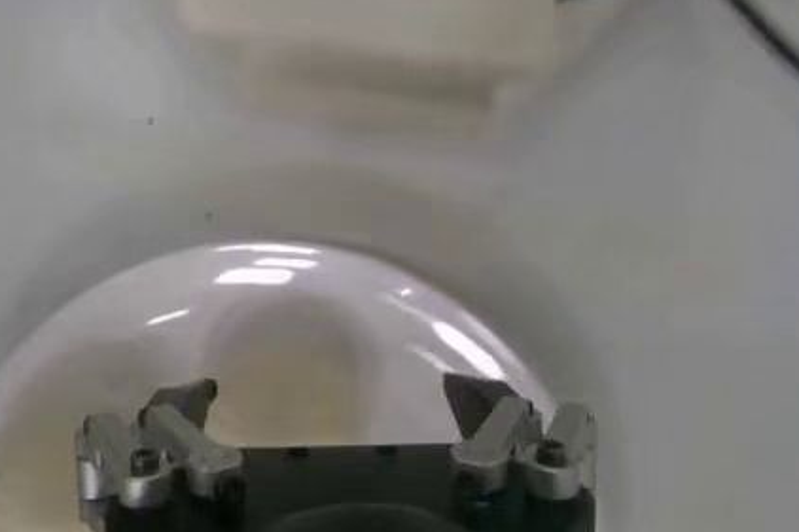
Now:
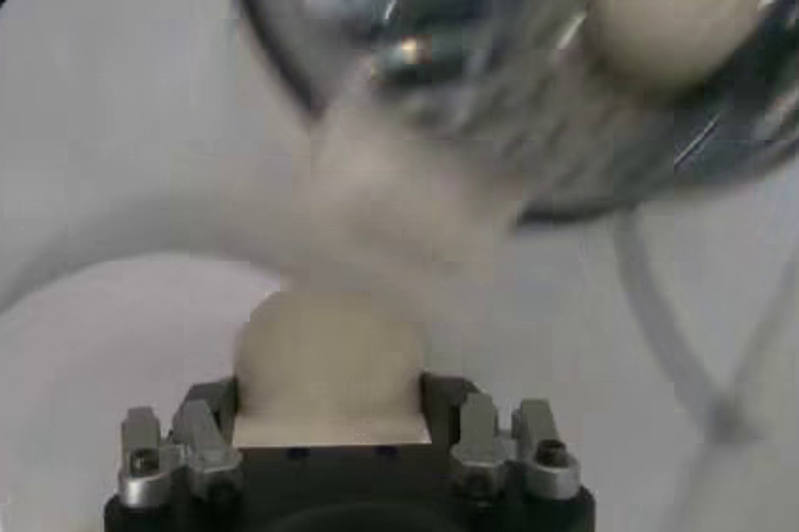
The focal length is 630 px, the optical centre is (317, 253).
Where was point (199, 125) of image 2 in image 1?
[140, 99]
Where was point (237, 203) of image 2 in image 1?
[218, 173]
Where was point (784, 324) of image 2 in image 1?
out of view
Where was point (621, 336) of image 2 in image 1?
[782, 155]
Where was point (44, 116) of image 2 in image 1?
out of view
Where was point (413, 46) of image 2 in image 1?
out of view
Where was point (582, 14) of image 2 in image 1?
out of view
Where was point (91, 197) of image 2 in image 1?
[43, 232]
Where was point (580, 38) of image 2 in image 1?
out of view
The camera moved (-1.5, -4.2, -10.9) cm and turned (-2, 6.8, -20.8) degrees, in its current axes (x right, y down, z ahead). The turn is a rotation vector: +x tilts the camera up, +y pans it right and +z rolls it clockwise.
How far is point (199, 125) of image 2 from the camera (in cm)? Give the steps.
Match in image 1: (140, 99)
Lens distortion: small
Corrected for the turn = (140, 99) rotated by (2, -6.8, 20.8) degrees = (130, 1)
Disparity in y = 1 - 125 = -124 px
Pixels from centre = 1 - 253 = -252 px
Depth = (focal length × move down - pixels from centre × move ahead) / disparity = (630 × (-4.2) - (-252) × (-10.9)) / (-124) = (-2646 - 2746.8) / (-124) = -5392.8 / (-124) = 43.5 cm
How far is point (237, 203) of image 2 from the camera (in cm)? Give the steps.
Match in image 1: (218, 173)
Lens distortion: small
Corrected for the turn = (218, 173) rotated by (2, -6.8, 20.8) degrees = (181, 104)
Disparity in y = 104 - 203 = -99 px
Pixels from centre = 104 - 253 = -149 px
Depth = (focal length × move down - pixels from centre × move ahead) / disparity = (630 × (-4.2) - (-149) × (-10.9)) / (-99) = (-2646 - 1624.1) / (-99) = -4270.1 / (-99) = 43.1 cm
